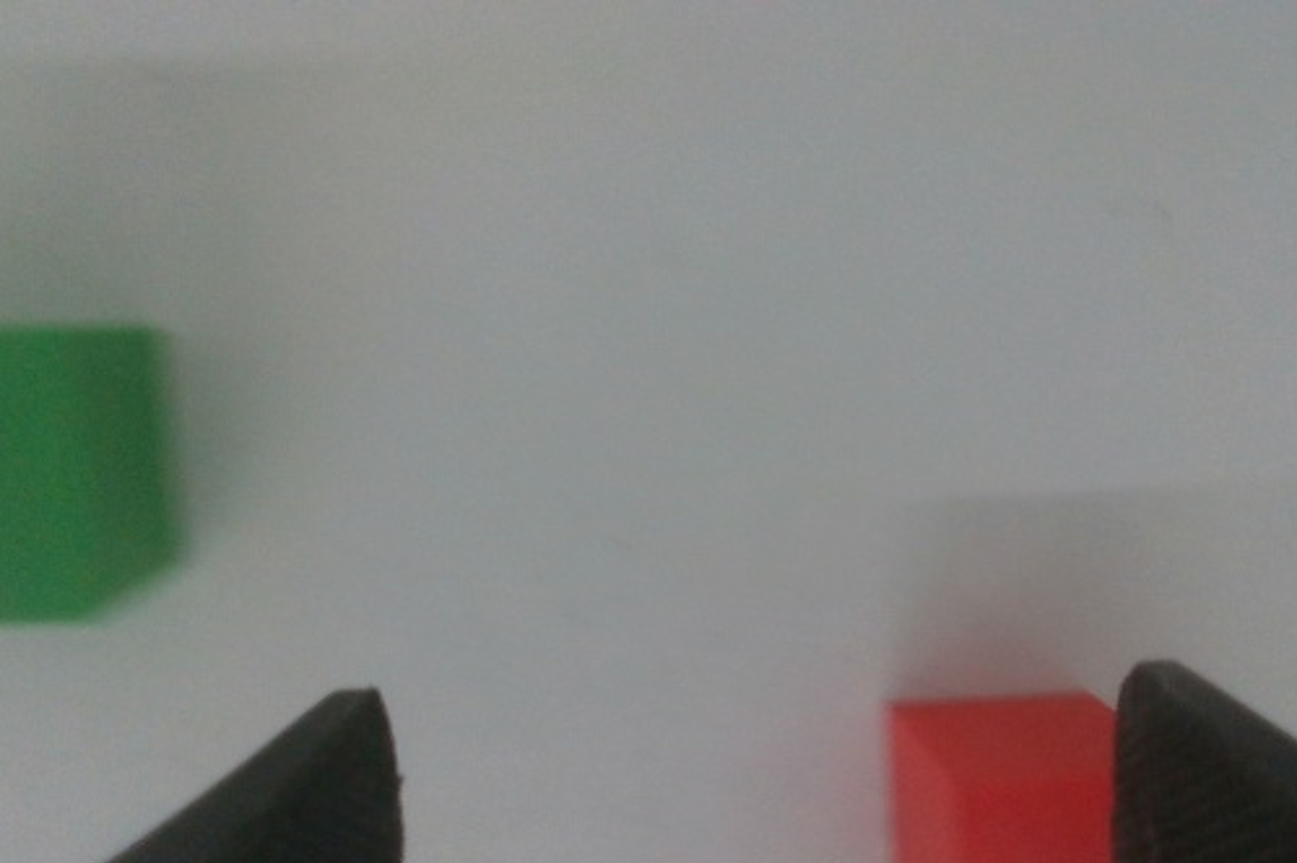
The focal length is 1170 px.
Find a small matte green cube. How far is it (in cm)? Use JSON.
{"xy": [35, 479], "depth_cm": 20.4}
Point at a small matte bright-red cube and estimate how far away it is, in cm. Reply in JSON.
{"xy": [999, 757], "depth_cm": 23.8}
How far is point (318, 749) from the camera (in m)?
0.101
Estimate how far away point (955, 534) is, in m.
0.276
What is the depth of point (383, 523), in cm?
26.1
